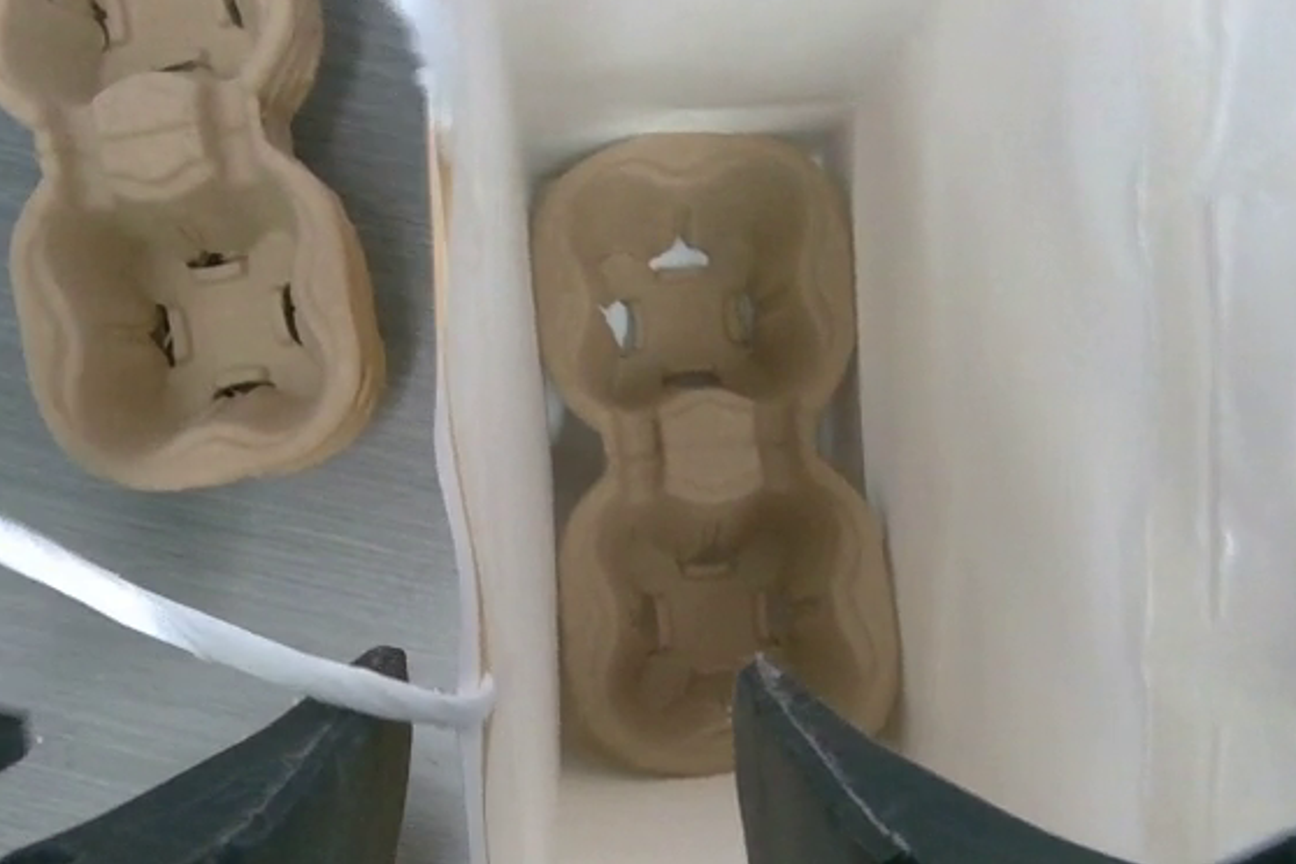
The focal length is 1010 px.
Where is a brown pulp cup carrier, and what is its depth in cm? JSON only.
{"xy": [193, 300], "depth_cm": 35.1}
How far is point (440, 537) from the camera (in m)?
0.394
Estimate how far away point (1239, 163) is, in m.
0.151
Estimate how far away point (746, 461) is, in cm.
33.1
